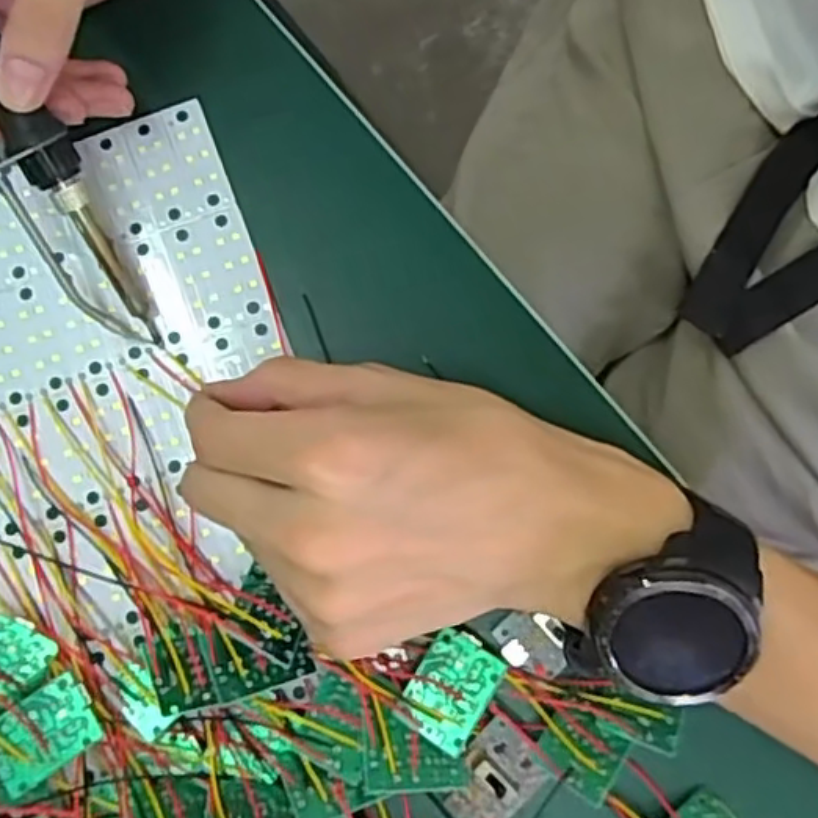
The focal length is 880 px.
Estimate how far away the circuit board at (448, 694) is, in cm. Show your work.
Endpoints: (477, 639), (423, 739)
Actual size ≈ 3.9 cm
Apparent size = √((477 − 423)² + (739 − 639)²) = 114 px
Distance = focal length × actual size / apparent size = 880 × 3.9 / 114 = 30.1 cm
